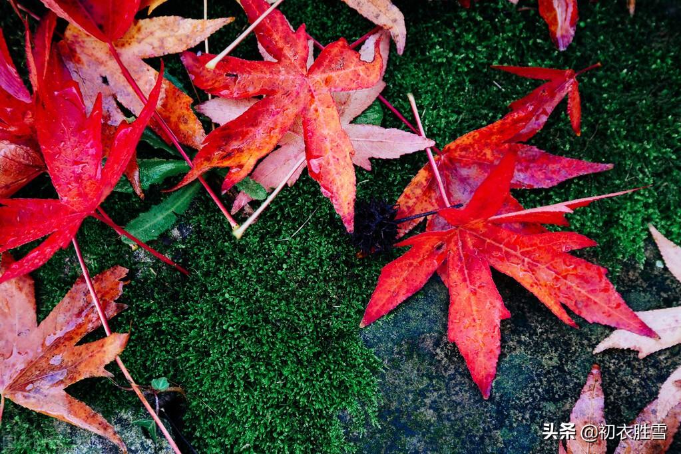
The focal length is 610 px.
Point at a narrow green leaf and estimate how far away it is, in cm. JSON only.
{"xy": [161, 215], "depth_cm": 30.2}
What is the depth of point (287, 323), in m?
0.310
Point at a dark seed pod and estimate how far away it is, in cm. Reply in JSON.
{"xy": [375, 226], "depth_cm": 29.5}
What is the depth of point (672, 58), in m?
0.321
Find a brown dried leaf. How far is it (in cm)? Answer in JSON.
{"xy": [132, 54], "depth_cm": 29.1}
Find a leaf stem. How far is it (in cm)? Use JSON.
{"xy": [170, 133], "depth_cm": 29.2}
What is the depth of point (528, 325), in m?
0.316
